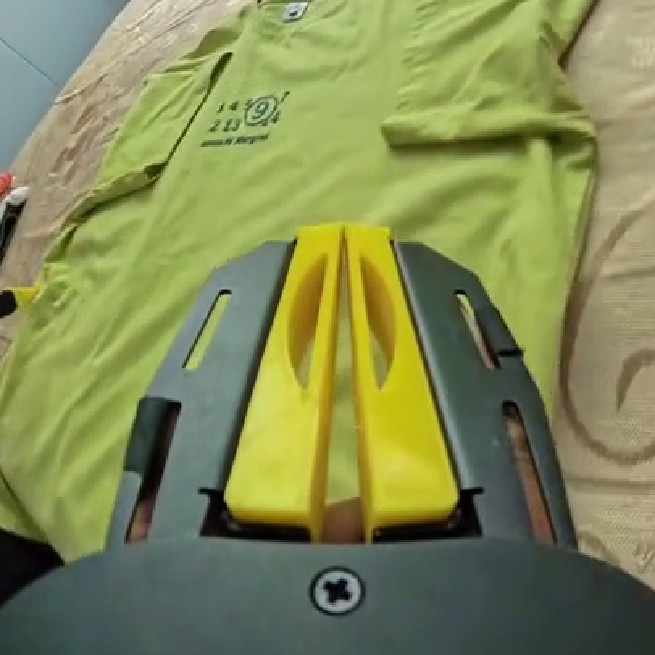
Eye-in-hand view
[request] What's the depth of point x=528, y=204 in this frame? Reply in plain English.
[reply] About 21.1 cm from the camera.
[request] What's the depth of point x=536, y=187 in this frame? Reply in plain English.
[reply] About 20.9 cm from the camera.
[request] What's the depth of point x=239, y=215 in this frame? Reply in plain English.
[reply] About 37.1 cm from the camera.
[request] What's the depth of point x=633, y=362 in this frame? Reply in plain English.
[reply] About 17.2 cm from the camera.
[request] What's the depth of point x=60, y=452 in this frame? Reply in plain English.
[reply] About 39.0 cm from the camera.
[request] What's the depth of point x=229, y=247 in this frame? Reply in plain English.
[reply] About 35.9 cm from the camera.
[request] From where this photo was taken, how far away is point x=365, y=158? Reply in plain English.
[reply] The depth is 31.2 cm.
